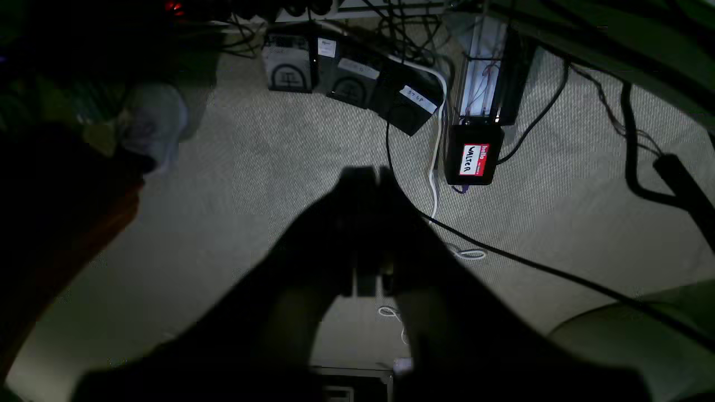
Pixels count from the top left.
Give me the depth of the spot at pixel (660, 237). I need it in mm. roughly 300 mm
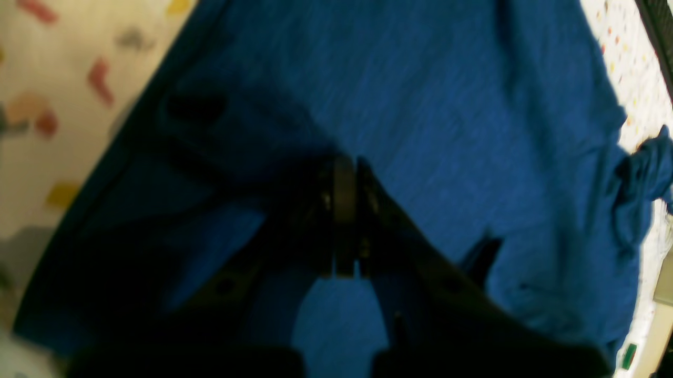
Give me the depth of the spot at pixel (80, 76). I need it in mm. roughly 81 mm
